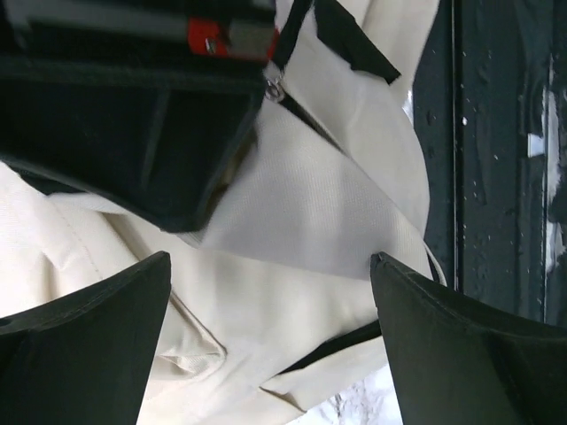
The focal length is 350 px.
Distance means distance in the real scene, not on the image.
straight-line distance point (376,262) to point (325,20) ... 0.147 m.
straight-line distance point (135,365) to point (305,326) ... 0.115 m.
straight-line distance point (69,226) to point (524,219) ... 0.312 m.
